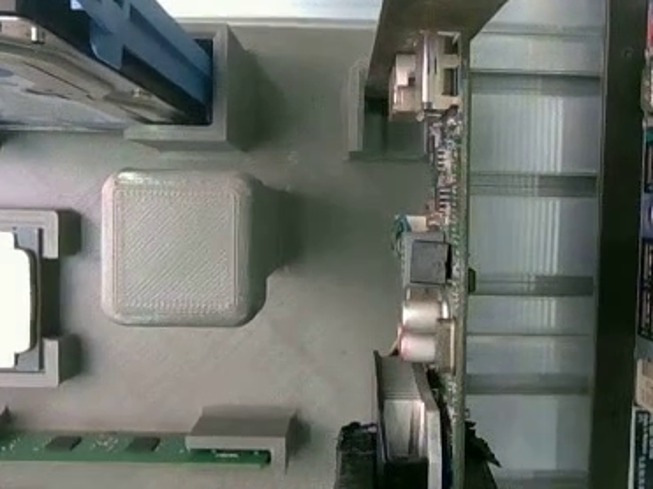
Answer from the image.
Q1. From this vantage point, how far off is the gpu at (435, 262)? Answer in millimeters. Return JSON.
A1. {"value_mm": 141}

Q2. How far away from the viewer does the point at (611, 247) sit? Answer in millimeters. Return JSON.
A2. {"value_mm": 250}

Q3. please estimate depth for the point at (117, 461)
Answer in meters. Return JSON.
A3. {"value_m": 0.247}

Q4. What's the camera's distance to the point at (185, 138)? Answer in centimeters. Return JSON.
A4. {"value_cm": 22.8}

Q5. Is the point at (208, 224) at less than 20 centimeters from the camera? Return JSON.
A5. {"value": true}

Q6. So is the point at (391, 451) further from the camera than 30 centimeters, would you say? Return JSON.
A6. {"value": false}

